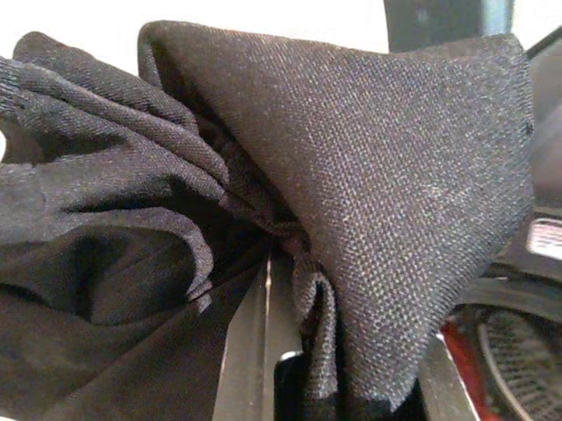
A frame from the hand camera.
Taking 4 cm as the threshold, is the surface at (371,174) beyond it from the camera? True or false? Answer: True
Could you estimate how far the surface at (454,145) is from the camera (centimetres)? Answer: 8.1
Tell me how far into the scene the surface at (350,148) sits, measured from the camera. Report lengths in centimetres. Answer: 7.8
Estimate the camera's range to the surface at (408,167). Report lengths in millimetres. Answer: 78
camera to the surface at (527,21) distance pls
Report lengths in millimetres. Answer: 205
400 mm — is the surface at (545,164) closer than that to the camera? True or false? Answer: True
